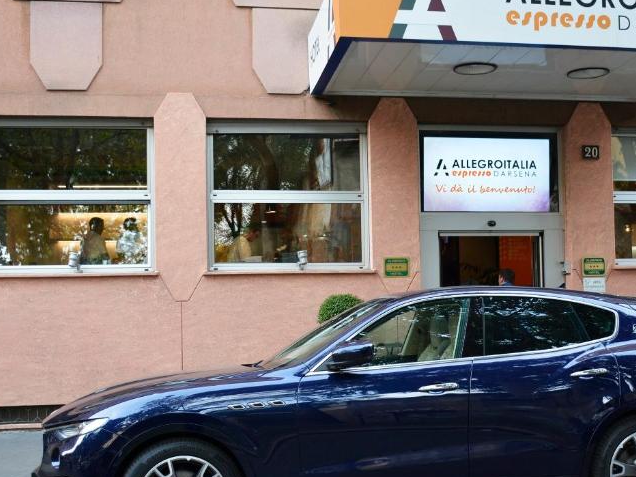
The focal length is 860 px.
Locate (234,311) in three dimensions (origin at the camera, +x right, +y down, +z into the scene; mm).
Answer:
(-1004, 886, 10466)

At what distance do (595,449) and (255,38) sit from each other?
6988 mm

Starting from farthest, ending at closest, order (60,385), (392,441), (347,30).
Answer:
1. (60,385)
2. (347,30)
3. (392,441)

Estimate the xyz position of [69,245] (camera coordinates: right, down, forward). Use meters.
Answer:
(-2.97, 0.09, 10.56)

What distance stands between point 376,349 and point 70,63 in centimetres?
652

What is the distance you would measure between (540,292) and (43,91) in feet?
22.8

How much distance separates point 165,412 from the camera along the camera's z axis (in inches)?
205

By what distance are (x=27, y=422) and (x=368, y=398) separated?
629 centimetres

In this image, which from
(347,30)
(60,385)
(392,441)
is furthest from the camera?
(60,385)

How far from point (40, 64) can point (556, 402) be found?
24.9ft

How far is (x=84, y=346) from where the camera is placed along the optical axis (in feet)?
33.6

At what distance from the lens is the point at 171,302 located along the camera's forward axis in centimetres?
1040

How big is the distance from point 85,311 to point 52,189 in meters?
1.55

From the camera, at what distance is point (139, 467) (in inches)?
204

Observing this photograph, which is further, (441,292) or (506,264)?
(506,264)

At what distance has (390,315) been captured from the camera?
18.7 feet

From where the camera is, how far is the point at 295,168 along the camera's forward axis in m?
11.0

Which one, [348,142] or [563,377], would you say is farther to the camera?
[348,142]

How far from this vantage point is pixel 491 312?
573 cm

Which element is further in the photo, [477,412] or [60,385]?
[60,385]

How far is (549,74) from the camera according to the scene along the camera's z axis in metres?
9.92

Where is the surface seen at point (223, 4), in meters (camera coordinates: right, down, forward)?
(-1.15, -2.88, 10.72)

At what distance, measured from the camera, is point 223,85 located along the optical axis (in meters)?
10.7
